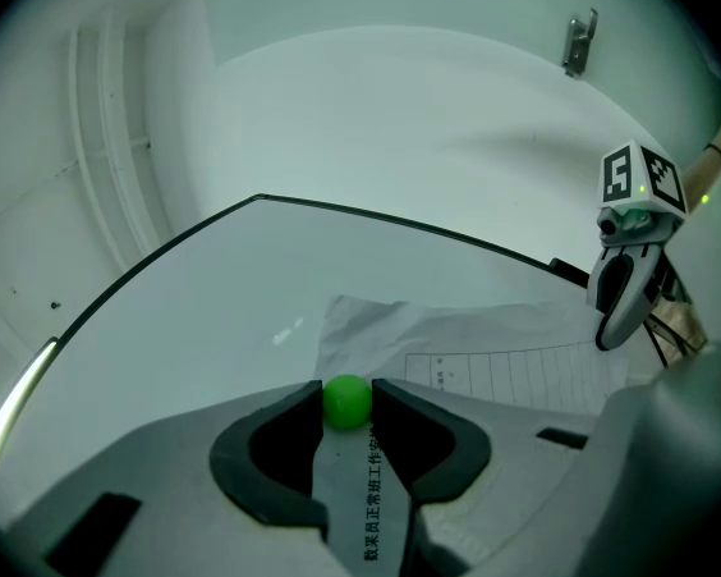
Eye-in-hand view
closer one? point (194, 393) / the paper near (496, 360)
point (194, 393)
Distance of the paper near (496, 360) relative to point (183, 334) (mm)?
236 mm
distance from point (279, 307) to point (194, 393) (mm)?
82 mm
